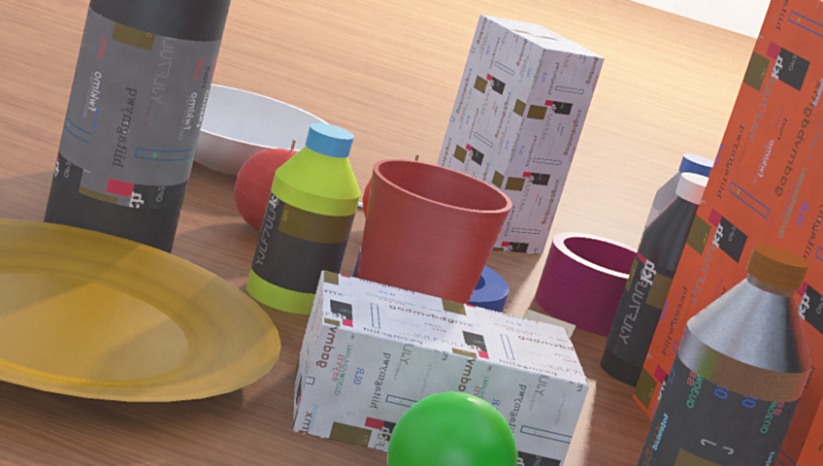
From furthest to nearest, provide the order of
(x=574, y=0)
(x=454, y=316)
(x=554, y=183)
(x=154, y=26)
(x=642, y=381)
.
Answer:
1. (x=574, y=0)
2. (x=554, y=183)
3. (x=642, y=381)
4. (x=154, y=26)
5. (x=454, y=316)

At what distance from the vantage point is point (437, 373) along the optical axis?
0.822 meters

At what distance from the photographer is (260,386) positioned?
2.859 feet

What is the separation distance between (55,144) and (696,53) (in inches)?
68.26

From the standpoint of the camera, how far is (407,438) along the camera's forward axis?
75.2 centimetres

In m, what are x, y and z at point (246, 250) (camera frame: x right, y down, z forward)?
(-0.118, 0.013, 1.083)

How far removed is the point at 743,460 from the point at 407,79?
1.079m

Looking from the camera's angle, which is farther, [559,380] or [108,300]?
[108,300]

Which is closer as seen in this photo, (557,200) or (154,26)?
(154,26)

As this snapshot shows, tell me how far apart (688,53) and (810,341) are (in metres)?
1.913

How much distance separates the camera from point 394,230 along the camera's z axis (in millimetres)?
926

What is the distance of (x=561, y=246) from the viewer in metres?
1.138

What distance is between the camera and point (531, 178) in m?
1.236

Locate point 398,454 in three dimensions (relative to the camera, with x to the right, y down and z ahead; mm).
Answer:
(-7, 111, 754)

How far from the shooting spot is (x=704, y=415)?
2.582 feet

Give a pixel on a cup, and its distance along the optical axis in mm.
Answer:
(429, 230), 918 mm

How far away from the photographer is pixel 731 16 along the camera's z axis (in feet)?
10.521

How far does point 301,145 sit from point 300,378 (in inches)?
19.25

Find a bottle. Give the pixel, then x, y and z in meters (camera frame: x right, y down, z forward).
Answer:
(306, 221), at (-0.068, -0.007, 0.974)
